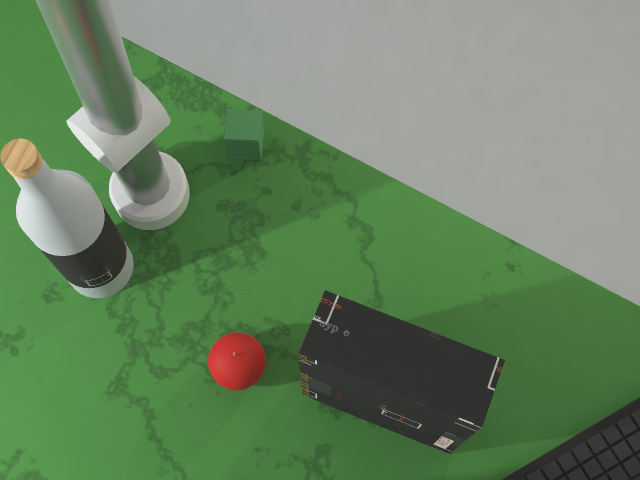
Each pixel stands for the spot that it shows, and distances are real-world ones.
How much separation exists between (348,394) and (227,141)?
334 mm

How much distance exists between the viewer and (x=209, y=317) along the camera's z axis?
1.02m

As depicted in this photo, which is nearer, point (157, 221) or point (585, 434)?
point (585, 434)

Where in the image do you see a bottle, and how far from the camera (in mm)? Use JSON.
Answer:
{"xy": [68, 223], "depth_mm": 838}

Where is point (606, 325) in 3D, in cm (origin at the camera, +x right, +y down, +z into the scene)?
(32.1, 9.6, 101.7)

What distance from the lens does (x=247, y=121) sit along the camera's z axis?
1040mm

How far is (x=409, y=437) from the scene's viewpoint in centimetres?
96.9

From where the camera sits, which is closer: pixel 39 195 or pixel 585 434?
pixel 39 195

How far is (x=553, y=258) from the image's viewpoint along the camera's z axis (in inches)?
79.94

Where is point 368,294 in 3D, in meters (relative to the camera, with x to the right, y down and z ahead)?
(0.055, 0.062, 1.028)

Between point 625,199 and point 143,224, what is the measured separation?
1.38 metres

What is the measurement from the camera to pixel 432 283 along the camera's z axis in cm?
103.2

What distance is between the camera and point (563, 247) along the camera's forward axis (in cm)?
203.9

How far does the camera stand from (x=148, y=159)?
0.93 m

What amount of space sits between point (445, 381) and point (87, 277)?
399 millimetres

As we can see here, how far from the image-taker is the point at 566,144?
2.12 m

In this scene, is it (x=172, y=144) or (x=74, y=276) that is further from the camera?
(x=172, y=144)

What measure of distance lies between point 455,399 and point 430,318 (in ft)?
0.80
